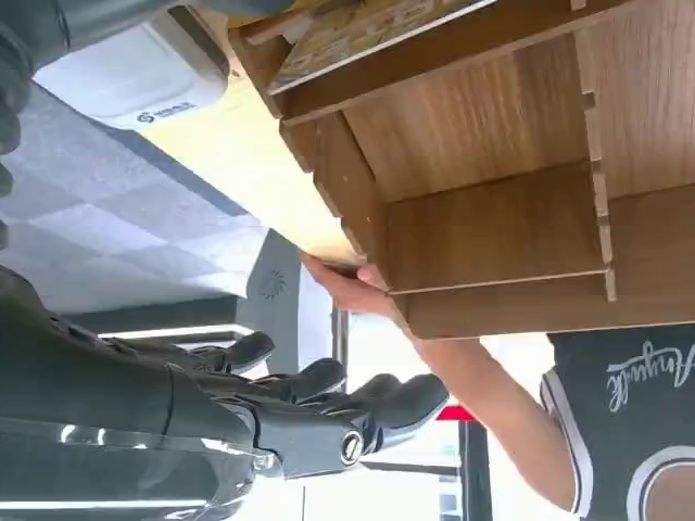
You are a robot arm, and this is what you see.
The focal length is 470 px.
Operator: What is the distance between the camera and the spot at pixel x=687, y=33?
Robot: 6.4 in
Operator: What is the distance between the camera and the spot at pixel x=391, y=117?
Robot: 8.2 in
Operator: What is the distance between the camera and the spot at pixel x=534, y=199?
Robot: 8.3 in
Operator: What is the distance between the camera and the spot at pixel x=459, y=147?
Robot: 8.4 in
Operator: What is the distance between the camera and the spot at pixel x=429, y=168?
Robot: 8.9 in
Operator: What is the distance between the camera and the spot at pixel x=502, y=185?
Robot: 8.7 in
